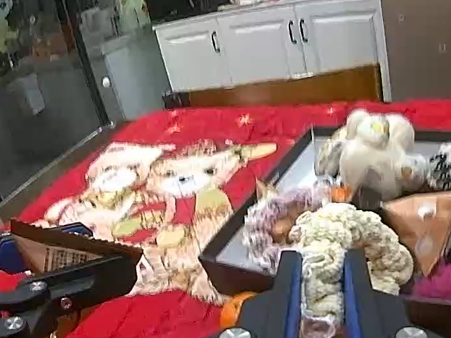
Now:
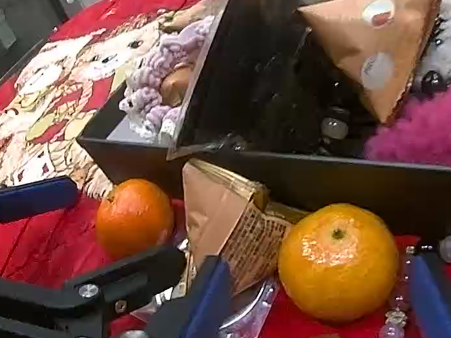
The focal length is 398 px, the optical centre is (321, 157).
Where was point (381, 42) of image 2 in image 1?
[427, 230]
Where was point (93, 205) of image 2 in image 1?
[199, 303]
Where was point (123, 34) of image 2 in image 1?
[195, 157]
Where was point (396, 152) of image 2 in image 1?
[431, 294]
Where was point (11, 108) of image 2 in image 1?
[87, 200]
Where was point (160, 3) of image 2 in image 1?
[225, 133]
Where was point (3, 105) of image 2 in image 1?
[73, 192]
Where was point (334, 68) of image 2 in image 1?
hidden
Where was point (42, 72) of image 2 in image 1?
[113, 171]
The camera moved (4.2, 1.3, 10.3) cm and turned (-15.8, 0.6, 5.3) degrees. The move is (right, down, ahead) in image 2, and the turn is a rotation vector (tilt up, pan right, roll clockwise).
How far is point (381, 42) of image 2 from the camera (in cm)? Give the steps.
Same point in image 1: (427, 230)
Lens distortion: too large to triangulate
Estimated depth ≈ 13.0 cm
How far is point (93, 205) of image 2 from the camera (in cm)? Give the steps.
Same point in image 1: (199, 303)
Lens distortion: too large to triangulate
Estimated depth ≈ 20.4 cm
